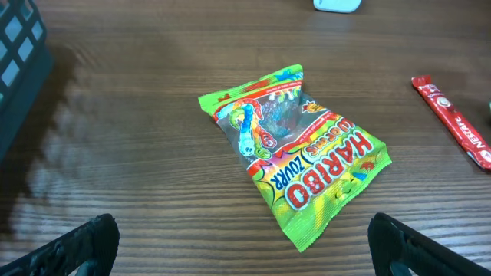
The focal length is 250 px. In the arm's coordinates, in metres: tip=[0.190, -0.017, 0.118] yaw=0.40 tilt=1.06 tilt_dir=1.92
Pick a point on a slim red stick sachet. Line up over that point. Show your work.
Slim red stick sachet: at (466, 134)
Going straight down, the gripper lands at: (228, 270)
Offset right in the picture ≈ 0.289 m
Offset up in the picture ≈ 0.155 m
Picture right, in the arm's axes = (cos(yaw), sin(yaw)) = (cos(0.40), sin(0.40)) = (0.921, 0.389)
Picture up, in the arm's axes = (-sin(yaw), cos(yaw)) = (-0.389, 0.921)
Move = offset right · picture right + offset up · picture up = 0.289 · (0.921, 0.389) + 0.155 · (-0.389, 0.921) = (0.206, 0.255) m
Target = tip + move = (0.190, -0.017) + (0.206, 0.255) = (0.396, 0.238) m
Distance to move = √(0.206² + 0.255²) = 0.328 m
Already lined up (within 0.02 m)? 0.328 ≥ 0.02, so no
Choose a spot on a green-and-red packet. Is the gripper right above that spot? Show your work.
Green-and-red packet: at (312, 158)
Going straight down, the gripper lands at: (228, 270)
Offset right in the picture ≈ 0.075 m
Offset up in the picture ≈ 0.095 m
Picture right, in the arm's axes = (cos(yaw), sin(yaw)) = (cos(0.40), sin(0.40)) = (0.921, 0.389)
Picture up, in the arm's axes = (-sin(yaw), cos(yaw)) = (-0.389, 0.921)
Move = offset right · picture right + offset up · picture up = 0.075 · (0.921, 0.389) + 0.095 · (-0.389, 0.921) = (0.032, 0.117) m
Target = tip + move = (0.190, -0.017) + (0.032, 0.117) = (0.222, 0.100) m
Distance to move = √(0.032² + 0.117²) = 0.121 m
Lined up (within 0.02 m)? 0.121 ≥ 0.02, so no
